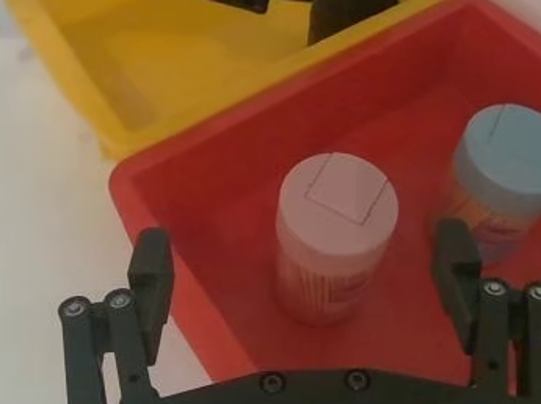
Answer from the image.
A straight line from the pink-lidded jar at <336, 229> to the blue-lidded jar at <515, 169> would be 9 centimeters long.
The physical width of the pink-lidded jar at <336, 229> comes out to 5 centimeters.
